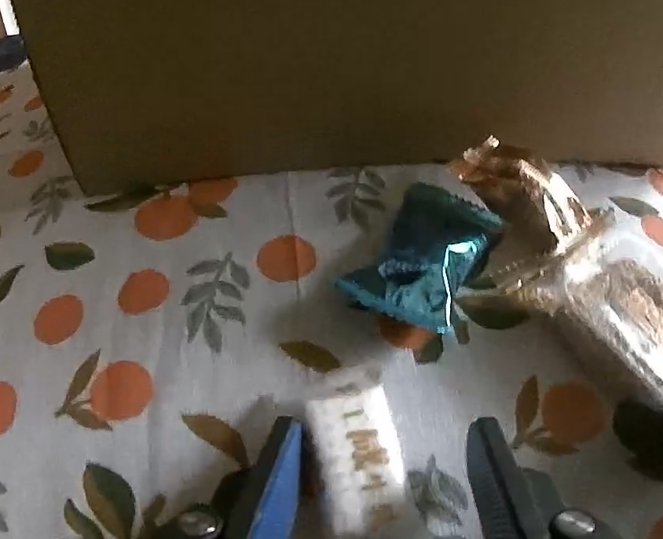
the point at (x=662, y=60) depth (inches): 6.1
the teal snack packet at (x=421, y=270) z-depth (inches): 5.7
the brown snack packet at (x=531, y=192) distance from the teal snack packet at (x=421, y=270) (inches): 2.1
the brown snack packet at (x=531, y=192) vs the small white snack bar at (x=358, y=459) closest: small white snack bar
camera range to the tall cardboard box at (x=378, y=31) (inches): 5.7
